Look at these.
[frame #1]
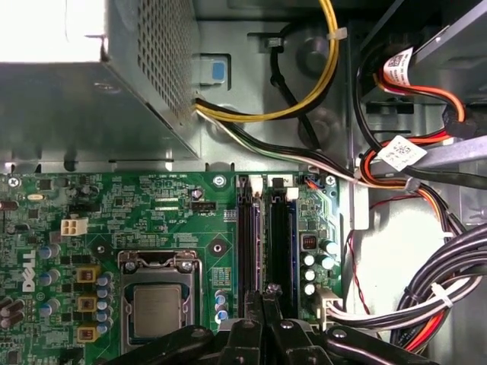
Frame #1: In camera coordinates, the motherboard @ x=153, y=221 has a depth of 20 cm.
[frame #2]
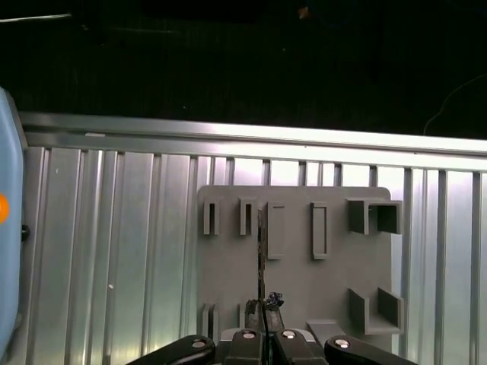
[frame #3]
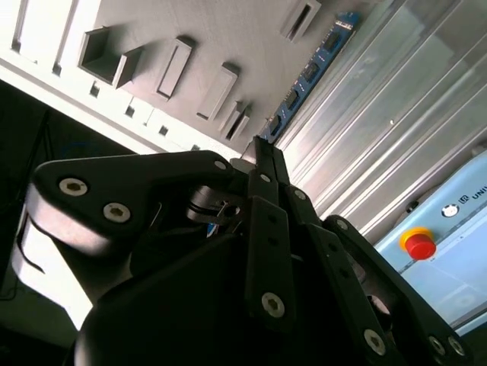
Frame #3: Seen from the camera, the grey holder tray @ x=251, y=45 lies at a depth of 28 cm.
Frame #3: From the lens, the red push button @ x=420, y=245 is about 33 cm away.
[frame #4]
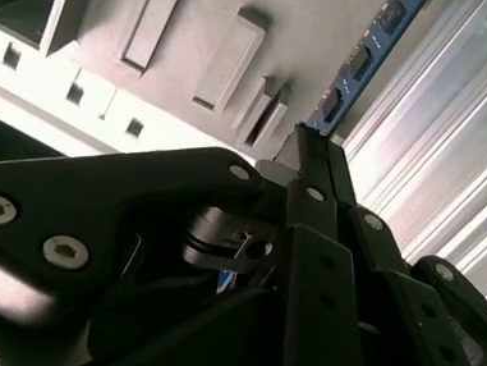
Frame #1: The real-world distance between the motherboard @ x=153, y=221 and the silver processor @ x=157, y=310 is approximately 6 cm.
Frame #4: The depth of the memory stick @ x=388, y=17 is 17 cm.
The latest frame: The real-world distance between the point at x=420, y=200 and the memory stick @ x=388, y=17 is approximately 18 cm.
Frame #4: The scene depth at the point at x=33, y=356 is 7 cm.
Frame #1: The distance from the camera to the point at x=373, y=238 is 21 cm.
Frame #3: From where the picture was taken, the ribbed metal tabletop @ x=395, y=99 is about 30 cm away.
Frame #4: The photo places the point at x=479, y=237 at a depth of 33 cm.
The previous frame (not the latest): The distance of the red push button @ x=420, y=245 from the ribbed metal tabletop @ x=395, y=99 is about 16 cm.
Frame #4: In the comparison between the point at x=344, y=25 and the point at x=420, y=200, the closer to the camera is the point at x=344, y=25.
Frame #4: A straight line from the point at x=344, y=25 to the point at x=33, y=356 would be 24 cm long.
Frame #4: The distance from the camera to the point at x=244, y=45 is 27 cm.
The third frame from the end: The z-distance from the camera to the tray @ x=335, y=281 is 32 cm.
